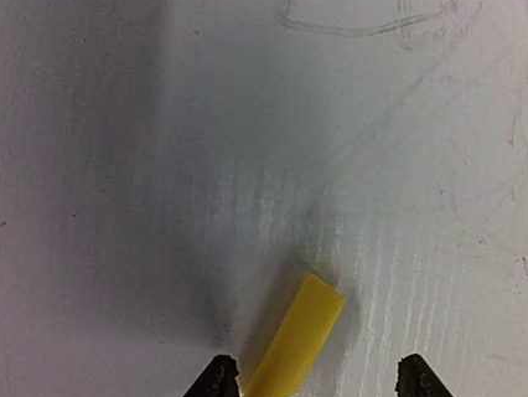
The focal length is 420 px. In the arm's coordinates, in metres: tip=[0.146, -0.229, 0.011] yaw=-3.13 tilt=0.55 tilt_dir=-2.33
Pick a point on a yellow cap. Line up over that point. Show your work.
Yellow cap: at (310, 319)
Spot straight below the gripper: (308, 352)
Gap right in the image ≈ 0.001 m
Gap up in the image ≈ 0.010 m
Image right, in the arm's axes = (cos(yaw), sin(yaw)) = (cos(-3.13), sin(-3.13)) = (-1.000, -0.012)
Image up, in the arm's axes = (-sin(yaw), cos(yaw)) = (0.012, -1.000)
Move = gap right × image right + gap up × image up = 0.001 × (-1.000, -0.012) + 0.010 × (0.012, -1.000) = (-0.001, -0.010) m
New position = tip + move = (0.146, -0.229) + (-0.001, -0.010) = (0.145, -0.239) m
Distance to move = √((-0.001)² + (-0.010)²) = 0.010 m
Lined up before moving (within 0.02 m)? 0.010 < 0.02, so yes
